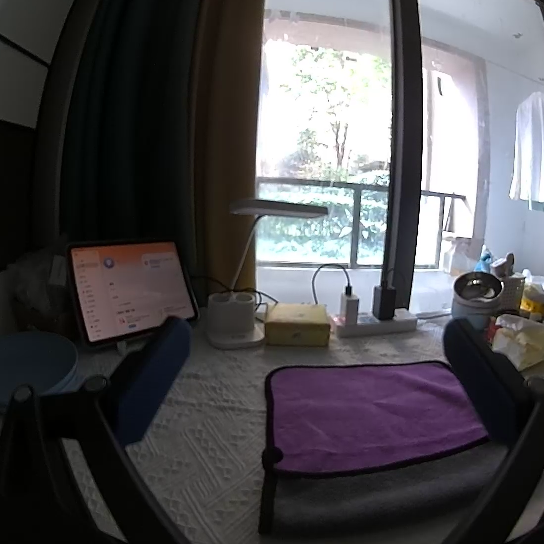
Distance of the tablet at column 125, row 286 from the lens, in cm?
45.8 cm
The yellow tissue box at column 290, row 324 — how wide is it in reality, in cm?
11.6 cm
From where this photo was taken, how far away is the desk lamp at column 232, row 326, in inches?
21.1 in
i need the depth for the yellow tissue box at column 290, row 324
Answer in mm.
527 mm
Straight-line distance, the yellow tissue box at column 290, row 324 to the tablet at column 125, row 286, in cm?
30.9 cm
